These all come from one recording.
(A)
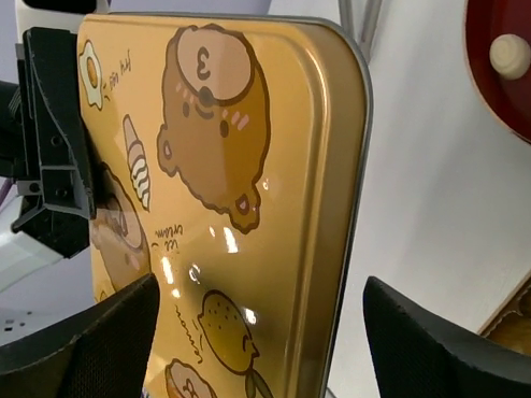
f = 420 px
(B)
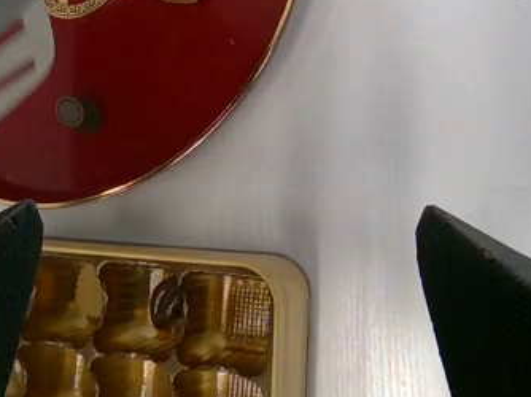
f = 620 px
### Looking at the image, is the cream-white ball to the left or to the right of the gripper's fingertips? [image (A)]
right

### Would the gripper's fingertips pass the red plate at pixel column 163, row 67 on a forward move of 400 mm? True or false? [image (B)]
true

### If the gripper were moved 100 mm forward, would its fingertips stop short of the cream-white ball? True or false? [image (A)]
true

